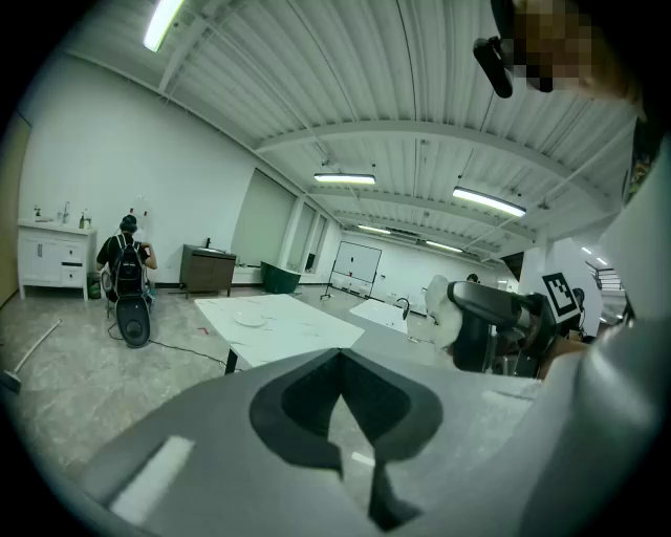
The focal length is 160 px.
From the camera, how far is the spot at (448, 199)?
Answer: Its depth is about 8.6 feet.
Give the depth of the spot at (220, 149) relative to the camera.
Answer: It's about 6.4 feet away.
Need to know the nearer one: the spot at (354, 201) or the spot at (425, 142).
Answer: It looks like the spot at (425, 142) is nearer.
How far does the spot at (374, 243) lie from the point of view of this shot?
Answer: Estimated at 17.2 feet.
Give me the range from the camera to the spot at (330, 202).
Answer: Roughly 15.7 feet.
